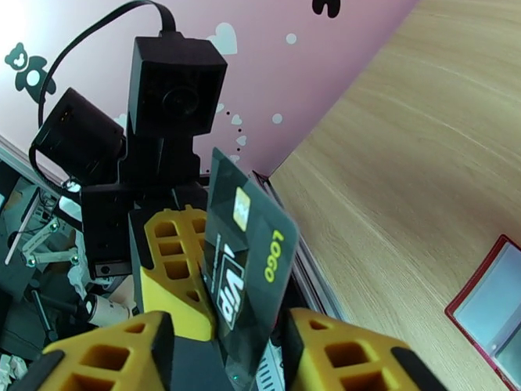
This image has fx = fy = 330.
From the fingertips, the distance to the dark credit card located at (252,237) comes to 2.8 cm.
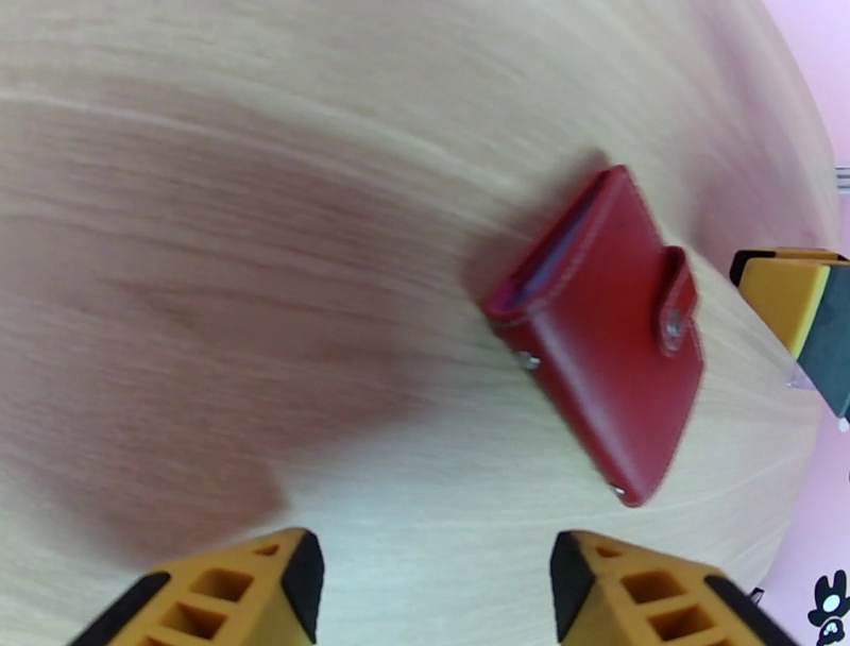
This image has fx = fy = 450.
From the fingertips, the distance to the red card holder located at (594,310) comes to 7.3 cm.
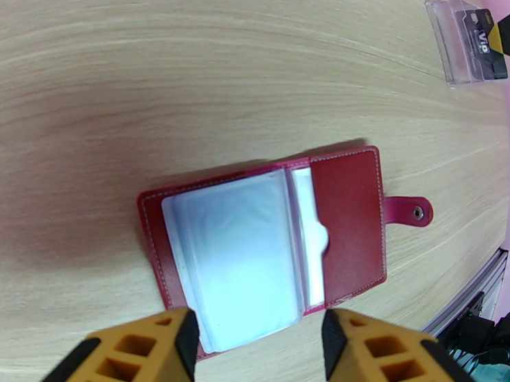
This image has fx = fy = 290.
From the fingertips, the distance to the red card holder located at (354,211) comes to 11.2 cm.
